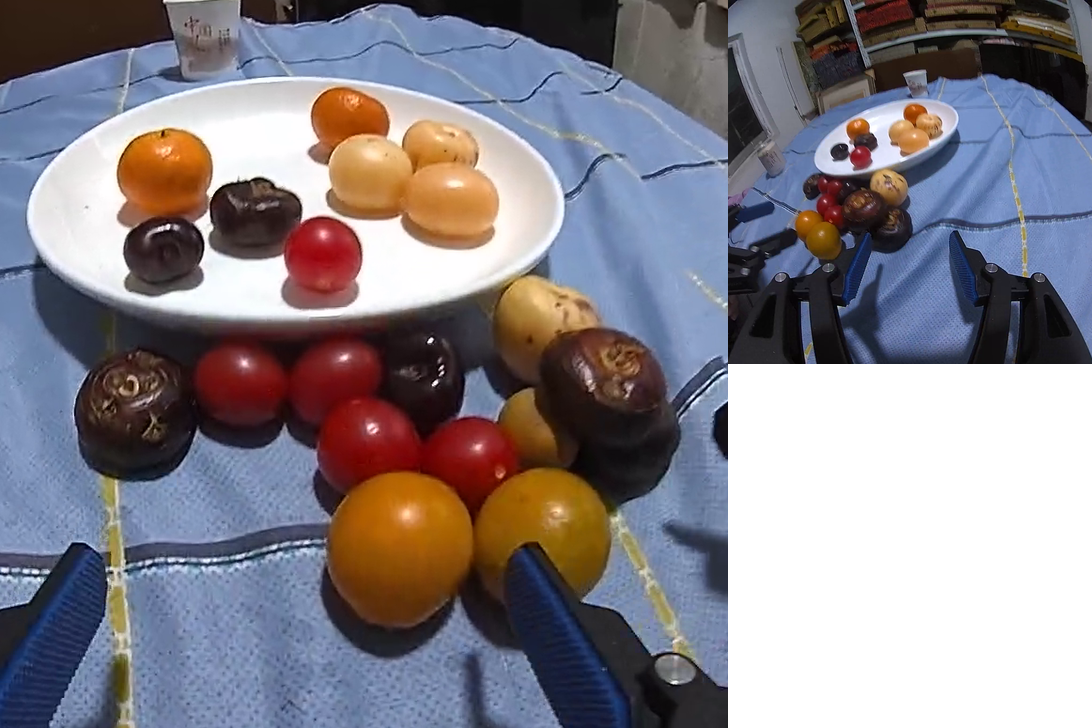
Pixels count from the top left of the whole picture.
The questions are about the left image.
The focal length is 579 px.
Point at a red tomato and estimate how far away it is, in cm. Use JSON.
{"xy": [324, 254], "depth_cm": 21.0}
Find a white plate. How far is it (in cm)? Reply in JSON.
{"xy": [73, 223], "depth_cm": 25.6}
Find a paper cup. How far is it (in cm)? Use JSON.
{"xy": [205, 31], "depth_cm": 43.3}
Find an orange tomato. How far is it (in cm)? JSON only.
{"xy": [399, 547], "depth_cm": 12.9}
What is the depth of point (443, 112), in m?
0.318
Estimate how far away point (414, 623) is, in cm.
13.4
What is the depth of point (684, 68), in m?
1.199
